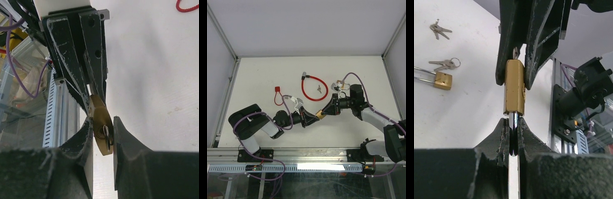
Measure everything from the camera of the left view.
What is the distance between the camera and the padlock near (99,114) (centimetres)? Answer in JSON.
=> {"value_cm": 13.2}
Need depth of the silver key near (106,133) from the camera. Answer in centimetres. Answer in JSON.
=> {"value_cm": 13.2}
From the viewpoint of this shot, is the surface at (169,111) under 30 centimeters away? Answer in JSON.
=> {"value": true}
